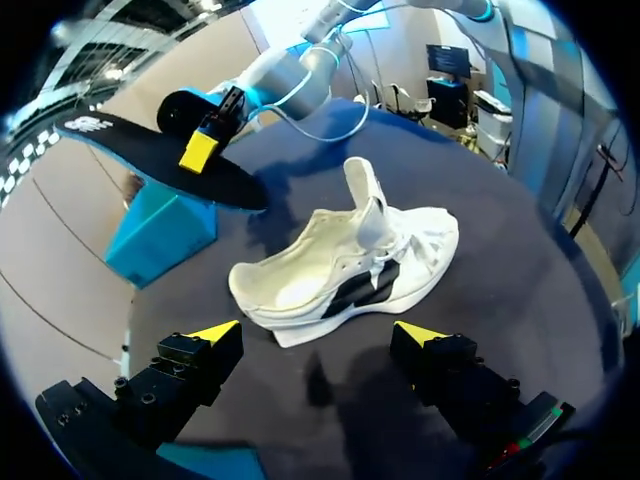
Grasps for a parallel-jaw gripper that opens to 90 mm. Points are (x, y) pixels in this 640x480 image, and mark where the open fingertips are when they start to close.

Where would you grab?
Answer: [[347, 209], [395, 189]]

